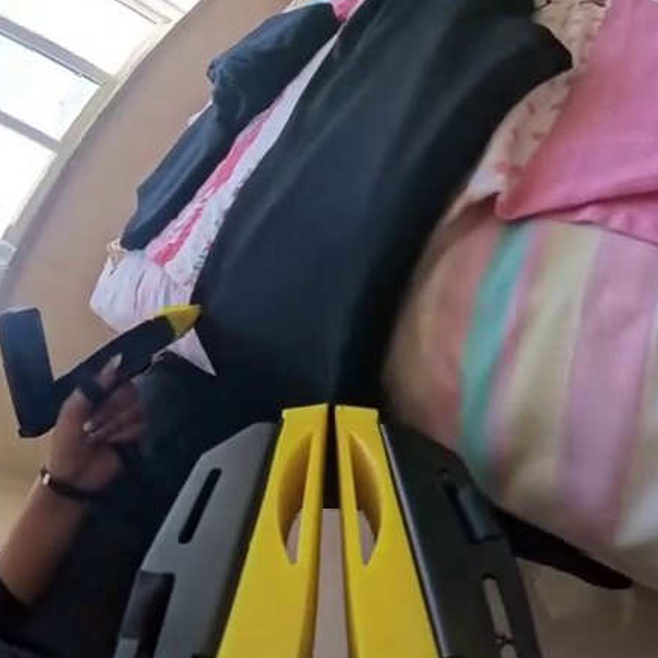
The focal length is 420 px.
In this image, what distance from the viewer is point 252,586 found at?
0.063m

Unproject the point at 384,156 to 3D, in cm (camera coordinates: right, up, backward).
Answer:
(3.2, 10.2, -24.3)

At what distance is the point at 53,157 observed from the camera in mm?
1447

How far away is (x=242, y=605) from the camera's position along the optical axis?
0.195 ft

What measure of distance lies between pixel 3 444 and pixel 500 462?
1840 millimetres

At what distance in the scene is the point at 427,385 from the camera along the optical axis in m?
0.198

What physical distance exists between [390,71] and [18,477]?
6.093 ft

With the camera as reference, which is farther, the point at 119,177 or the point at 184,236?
the point at 119,177

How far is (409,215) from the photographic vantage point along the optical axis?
0.699ft

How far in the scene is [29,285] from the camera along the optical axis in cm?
139.7

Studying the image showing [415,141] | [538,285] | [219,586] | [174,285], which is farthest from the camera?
[174,285]

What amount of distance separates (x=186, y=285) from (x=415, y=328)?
1.055 feet

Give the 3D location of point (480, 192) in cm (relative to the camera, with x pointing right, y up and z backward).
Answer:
(6.9, 6.5, -18.7)

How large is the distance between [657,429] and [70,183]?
1.838 metres

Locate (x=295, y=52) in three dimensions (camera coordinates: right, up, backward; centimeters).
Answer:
(-5.3, 46.1, -63.7)

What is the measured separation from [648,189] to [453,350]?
10.8 cm

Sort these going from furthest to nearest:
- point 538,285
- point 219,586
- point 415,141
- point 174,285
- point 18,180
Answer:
1. point 18,180
2. point 174,285
3. point 415,141
4. point 538,285
5. point 219,586

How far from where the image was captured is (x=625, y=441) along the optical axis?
12.2 cm

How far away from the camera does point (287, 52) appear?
63.6 centimetres

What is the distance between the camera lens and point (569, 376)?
0.141m

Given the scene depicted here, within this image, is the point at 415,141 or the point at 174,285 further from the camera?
the point at 174,285

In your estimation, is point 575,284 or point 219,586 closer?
point 219,586

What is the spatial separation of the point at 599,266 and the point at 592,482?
0.081 metres
